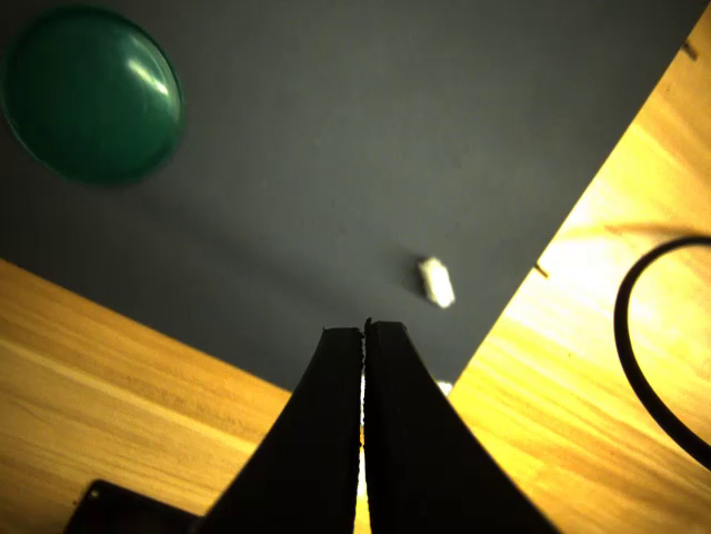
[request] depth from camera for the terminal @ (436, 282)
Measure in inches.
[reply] Approximately 14 in.
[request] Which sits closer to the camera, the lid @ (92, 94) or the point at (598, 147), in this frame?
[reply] The lid @ (92, 94).
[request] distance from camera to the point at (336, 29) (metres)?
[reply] Approximately 0.32 m.
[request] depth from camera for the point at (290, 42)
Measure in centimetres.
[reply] Approximately 32 cm.
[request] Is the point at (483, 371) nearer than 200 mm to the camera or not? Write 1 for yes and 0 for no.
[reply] 0
